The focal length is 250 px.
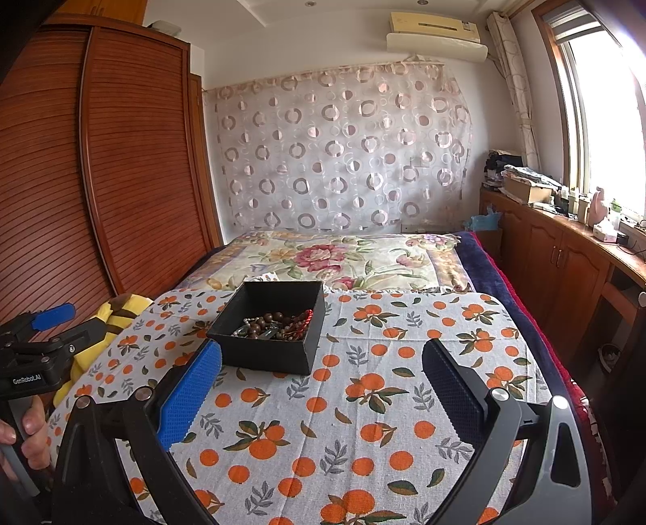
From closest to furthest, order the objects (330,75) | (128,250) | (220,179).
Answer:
1. (128,250)
2. (330,75)
3. (220,179)

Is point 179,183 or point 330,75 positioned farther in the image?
point 330,75

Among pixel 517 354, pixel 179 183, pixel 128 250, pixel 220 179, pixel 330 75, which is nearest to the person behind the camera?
pixel 517 354

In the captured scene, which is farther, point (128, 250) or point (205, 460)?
point (128, 250)

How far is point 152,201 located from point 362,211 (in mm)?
1643

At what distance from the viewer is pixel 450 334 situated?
302mm

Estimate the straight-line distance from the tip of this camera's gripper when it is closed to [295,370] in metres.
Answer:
0.17

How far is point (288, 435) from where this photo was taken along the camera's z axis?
0.675 ft

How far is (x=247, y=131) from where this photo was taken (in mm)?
1918

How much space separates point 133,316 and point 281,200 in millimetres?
1803

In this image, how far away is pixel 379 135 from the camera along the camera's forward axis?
177.9 cm

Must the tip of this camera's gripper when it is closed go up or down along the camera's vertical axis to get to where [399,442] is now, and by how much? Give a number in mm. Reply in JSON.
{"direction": "down", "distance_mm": 122}

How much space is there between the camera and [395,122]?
1.70m

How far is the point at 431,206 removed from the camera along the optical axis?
1.93 m

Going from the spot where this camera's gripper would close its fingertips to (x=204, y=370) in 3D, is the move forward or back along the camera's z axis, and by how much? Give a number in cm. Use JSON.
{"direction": "back", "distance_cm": 3.8}

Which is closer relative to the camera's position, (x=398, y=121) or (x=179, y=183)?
(x=179, y=183)

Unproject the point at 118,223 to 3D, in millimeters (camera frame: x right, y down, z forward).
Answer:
(-821, -197, 744)

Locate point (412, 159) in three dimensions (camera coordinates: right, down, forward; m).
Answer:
(0.746, -0.927, 1.810)

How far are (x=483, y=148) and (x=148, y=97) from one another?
240.0 centimetres

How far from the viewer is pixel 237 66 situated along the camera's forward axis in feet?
5.36

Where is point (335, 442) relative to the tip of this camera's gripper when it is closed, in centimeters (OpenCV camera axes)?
(1.2, 12.4, 6.5)

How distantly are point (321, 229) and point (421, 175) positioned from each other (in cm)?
100.6

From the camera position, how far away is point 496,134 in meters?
1.52

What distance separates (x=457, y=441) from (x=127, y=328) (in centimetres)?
55.4

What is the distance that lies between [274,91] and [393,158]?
1.19 metres

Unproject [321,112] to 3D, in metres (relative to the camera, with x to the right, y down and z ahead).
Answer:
(-0.002, -1.328, 1.762)

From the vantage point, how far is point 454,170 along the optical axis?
5.743 feet
